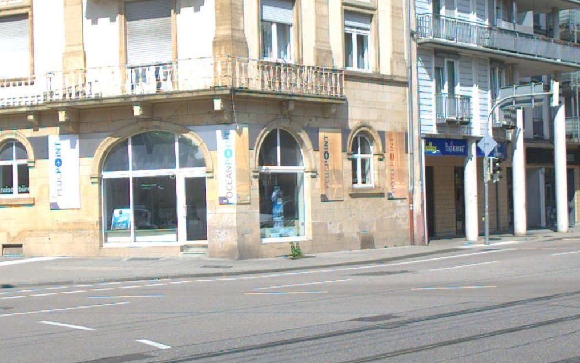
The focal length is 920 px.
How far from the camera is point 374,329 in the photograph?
432 inches

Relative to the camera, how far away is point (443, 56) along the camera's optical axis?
3521 centimetres

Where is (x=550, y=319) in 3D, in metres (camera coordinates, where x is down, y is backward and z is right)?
(1.61, -11.41, 3.18)

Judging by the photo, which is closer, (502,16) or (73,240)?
(73,240)

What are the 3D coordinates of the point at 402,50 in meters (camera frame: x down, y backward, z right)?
(-4.41, -32.94, 3.97)

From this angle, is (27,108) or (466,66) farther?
(466,66)

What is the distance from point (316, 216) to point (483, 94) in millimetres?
11438

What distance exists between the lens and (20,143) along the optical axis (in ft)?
96.5

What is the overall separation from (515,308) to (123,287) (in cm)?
989

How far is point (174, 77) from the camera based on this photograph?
26.5 metres

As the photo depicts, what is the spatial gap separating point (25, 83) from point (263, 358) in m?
22.0

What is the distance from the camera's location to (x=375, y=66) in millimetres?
31910

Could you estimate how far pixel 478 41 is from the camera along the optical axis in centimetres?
3621

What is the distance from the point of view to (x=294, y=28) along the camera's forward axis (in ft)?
95.8

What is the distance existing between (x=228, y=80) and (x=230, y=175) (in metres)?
2.69

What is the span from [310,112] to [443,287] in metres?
13.7

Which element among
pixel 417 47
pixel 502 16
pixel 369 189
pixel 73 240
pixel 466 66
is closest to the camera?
pixel 73 240

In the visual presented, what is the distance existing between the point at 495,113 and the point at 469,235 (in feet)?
16.5

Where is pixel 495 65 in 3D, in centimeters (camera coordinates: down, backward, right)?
(-452, -3827, 841)

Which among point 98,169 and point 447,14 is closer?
point 98,169

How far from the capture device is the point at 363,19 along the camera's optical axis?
31.8 meters

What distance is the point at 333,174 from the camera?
2999 centimetres

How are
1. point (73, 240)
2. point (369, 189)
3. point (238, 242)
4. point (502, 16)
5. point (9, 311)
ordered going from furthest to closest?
point (502, 16)
point (369, 189)
point (73, 240)
point (238, 242)
point (9, 311)
